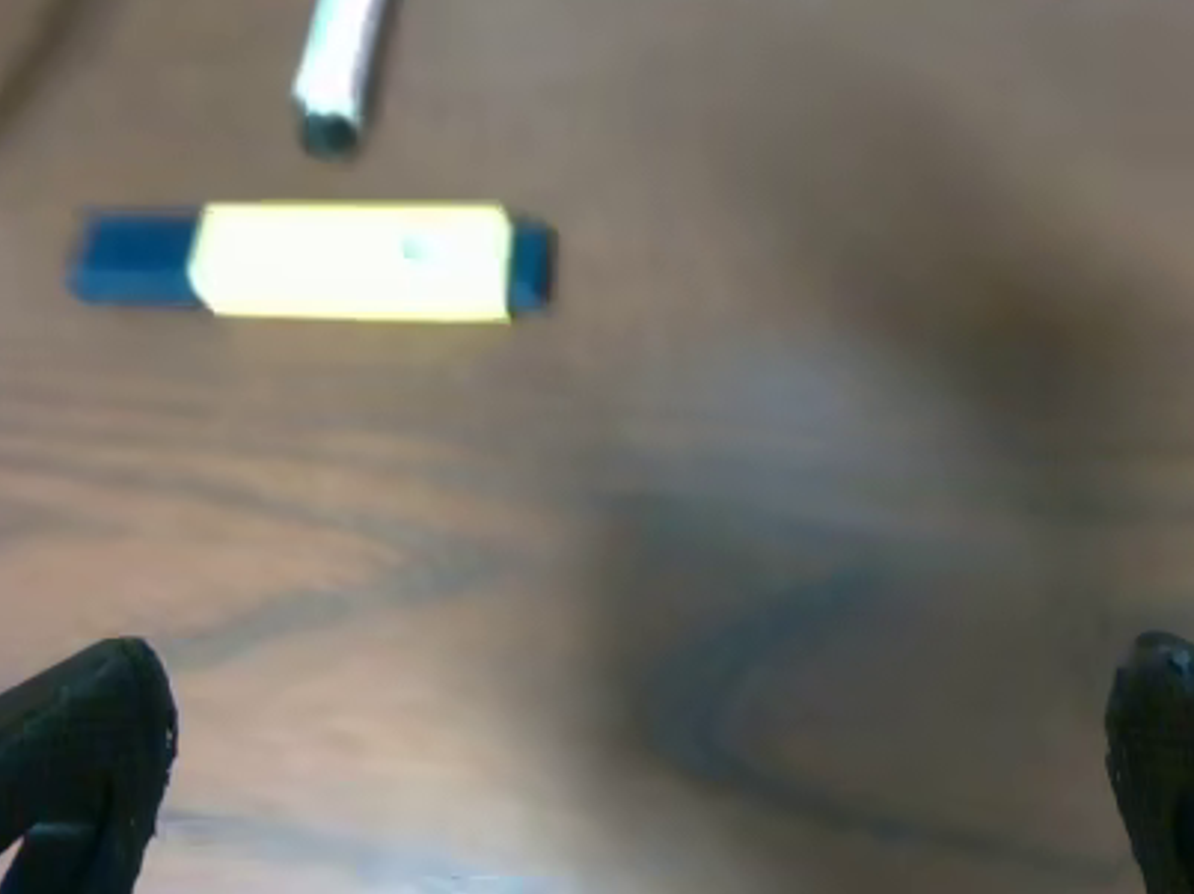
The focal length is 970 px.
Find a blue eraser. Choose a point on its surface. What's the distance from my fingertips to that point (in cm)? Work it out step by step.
Where the fingertips would meet: at (630, 714), depth ~ 9.5 cm
Blue eraser: at (138, 245), depth ~ 23.7 cm
Forward = object depth - fingertip depth = 23.7 - 9.5 = 14.2 cm
Right of the fingertips ~ -12.2 cm
Down from the fingertips ~ -6.4 cm
Straight-line distance = sqrt(forward**2 + right**2 + down**2) = sqrt(14.2**2 + (-12.2)**2 + (-6.4)**2) = 19.8 cm
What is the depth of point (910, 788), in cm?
19.0
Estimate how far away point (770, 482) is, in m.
0.22
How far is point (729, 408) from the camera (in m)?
0.23
